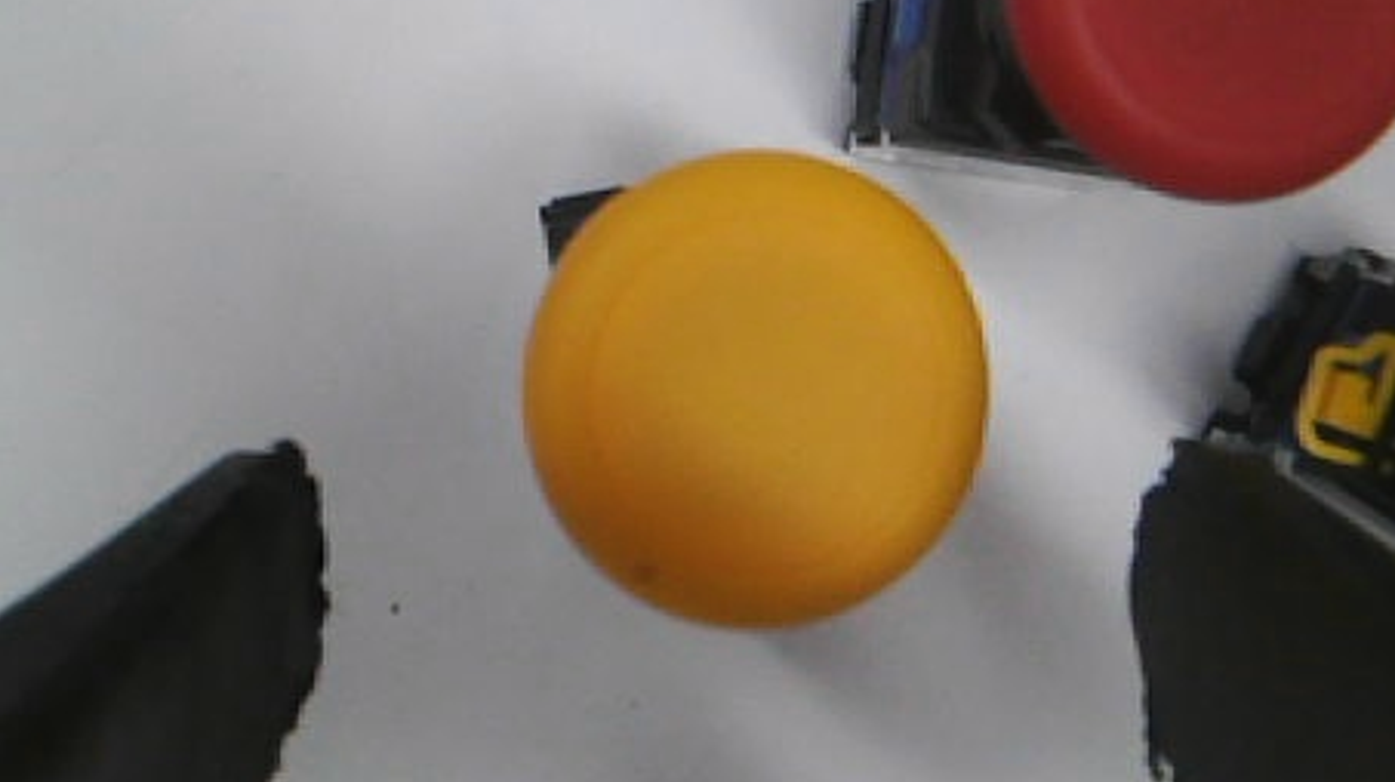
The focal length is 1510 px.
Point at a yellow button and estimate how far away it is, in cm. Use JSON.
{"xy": [756, 349], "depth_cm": 12.0}
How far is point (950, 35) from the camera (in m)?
0.161
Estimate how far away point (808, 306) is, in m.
0.121
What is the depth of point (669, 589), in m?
0.119
